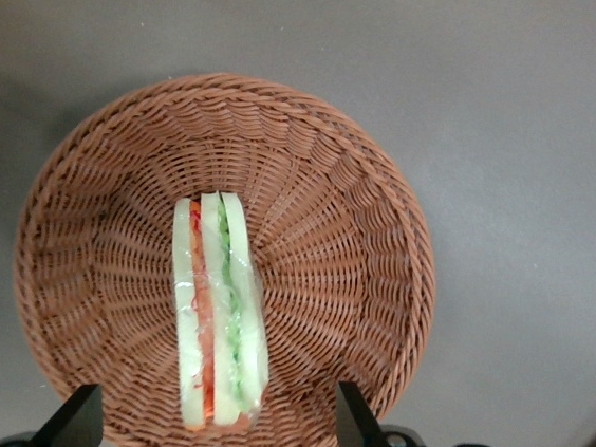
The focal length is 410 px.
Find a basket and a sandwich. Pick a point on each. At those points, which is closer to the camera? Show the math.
Basket: pixel (349, 241), depth ≈ 31.3 cm
Sandwich: pixel (216, 305), depth ≈ 24.7 cm
Compare the depths: 24.7 < 31.3
Closer: sandwich
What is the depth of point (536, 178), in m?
0.314
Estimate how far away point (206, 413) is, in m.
0.222
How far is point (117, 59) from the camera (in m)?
0.308
